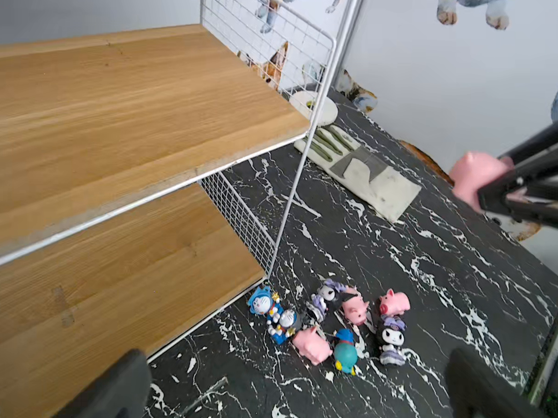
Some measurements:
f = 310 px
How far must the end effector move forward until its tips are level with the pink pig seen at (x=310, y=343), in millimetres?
195
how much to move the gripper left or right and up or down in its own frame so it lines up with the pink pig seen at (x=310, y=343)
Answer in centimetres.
right 1.3; down 23.8
